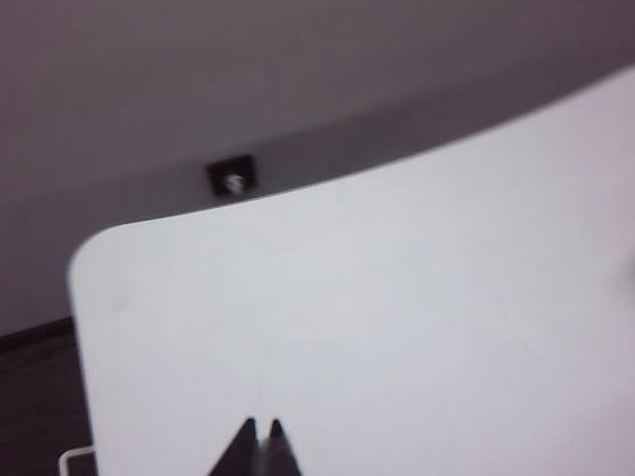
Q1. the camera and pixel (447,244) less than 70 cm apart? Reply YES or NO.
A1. YES

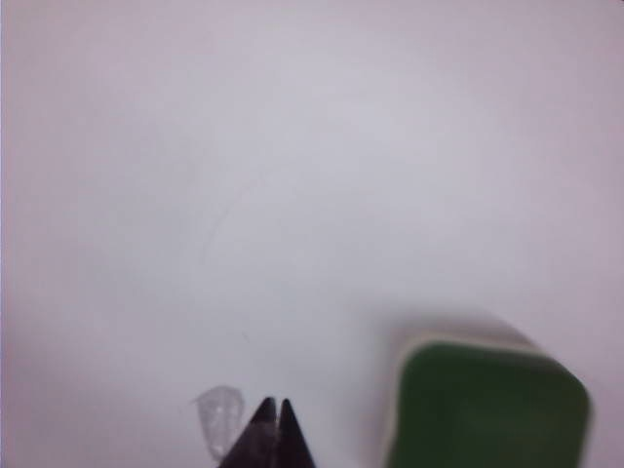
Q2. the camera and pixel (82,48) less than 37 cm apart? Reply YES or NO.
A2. YES

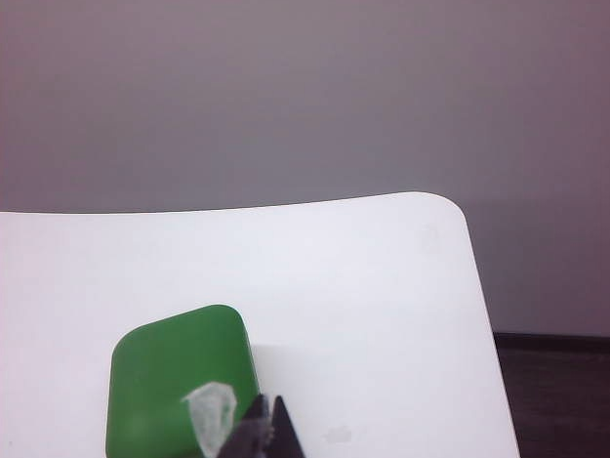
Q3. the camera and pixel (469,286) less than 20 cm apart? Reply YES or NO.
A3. NO

